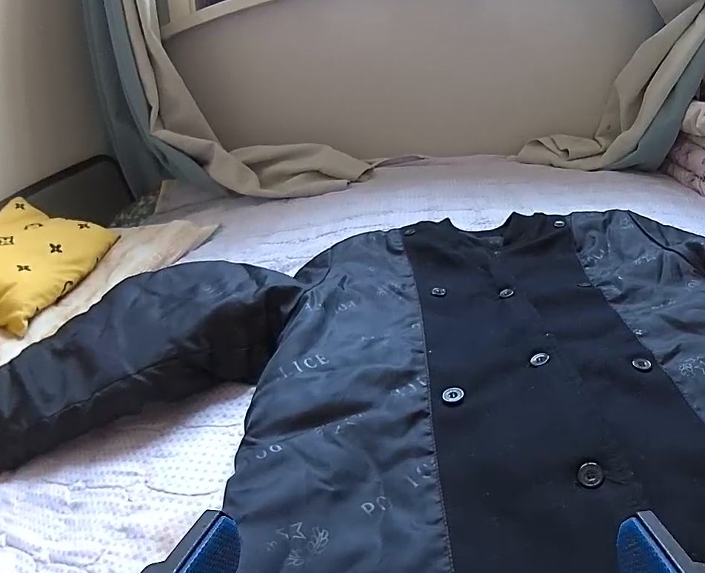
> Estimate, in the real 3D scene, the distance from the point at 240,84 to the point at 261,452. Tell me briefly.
Approximately 107.9 centimetres.
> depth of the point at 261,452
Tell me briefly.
Maybe 26.4 centimetres.
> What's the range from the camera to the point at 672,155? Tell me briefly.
That's 81.4 centimetres.
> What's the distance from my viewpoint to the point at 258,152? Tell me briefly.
106.5 centimetres.
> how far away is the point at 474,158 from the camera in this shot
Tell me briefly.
Somewhere near 107.1 centimetres.
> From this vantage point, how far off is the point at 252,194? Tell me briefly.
It's 97.3 centimetres away.
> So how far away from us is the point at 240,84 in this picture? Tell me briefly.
109.7 centimetres or so.
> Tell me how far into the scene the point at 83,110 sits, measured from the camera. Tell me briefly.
Approximately 105.8 centimetres.
